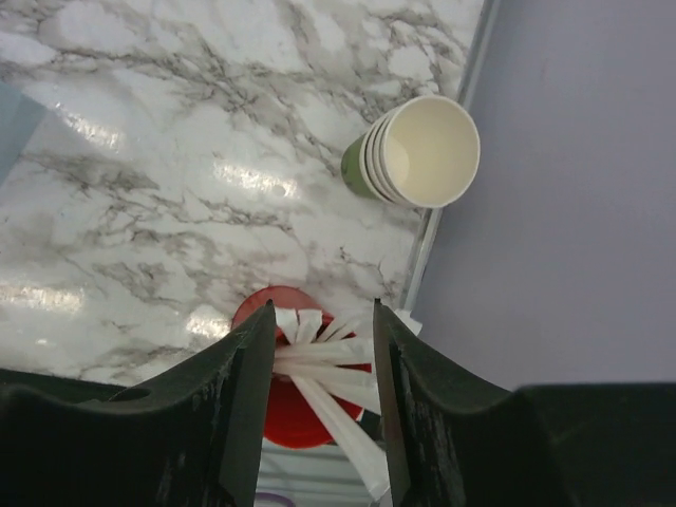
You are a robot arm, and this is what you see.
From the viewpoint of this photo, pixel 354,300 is 50 centimetres away.
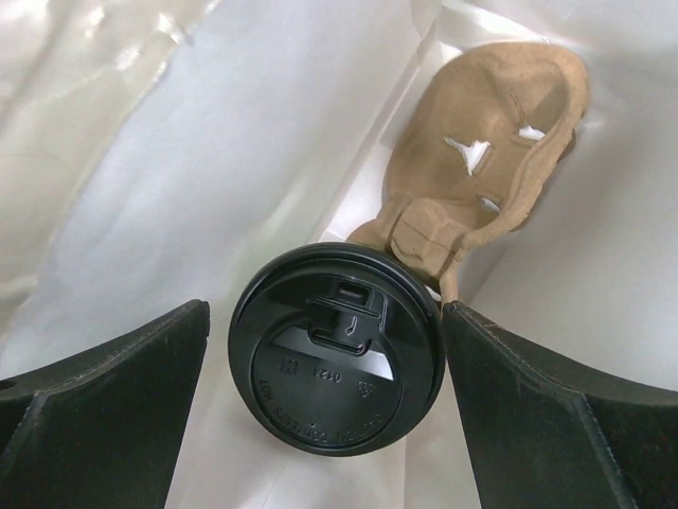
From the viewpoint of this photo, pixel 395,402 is 16 centimetres away.
